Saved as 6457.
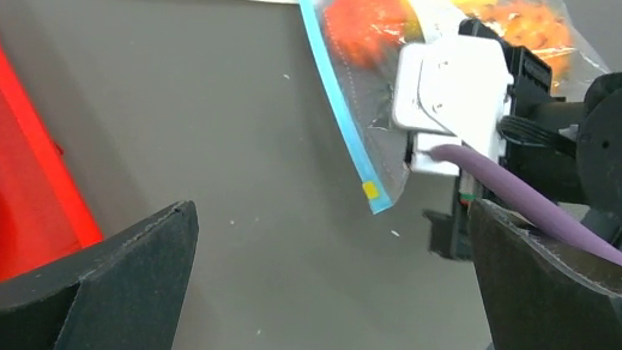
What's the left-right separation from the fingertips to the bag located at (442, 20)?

Right by 94 mm.

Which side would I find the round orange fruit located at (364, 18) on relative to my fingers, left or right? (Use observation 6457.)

Right.

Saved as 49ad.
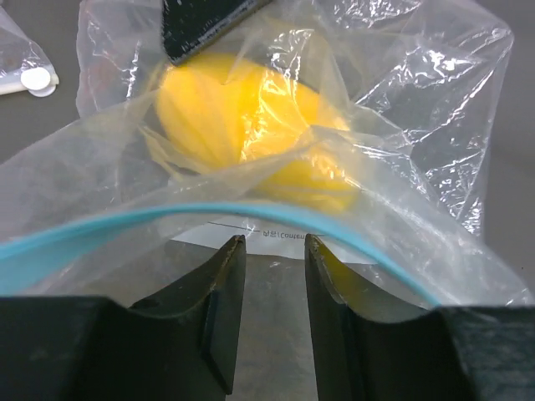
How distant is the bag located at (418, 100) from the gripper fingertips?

Approximately 148 mm.

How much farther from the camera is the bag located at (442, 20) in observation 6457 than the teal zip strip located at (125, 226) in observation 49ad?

229 mm.

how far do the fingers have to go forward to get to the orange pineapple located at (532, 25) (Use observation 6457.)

Approximately 260 mm.

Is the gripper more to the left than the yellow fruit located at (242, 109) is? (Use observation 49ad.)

Nope.

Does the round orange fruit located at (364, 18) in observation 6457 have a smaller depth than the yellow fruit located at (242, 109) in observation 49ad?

Nope.

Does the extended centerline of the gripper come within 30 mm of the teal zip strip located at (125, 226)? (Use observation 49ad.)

Nope.

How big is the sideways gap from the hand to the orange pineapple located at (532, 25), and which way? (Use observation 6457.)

Right by 172 mm.

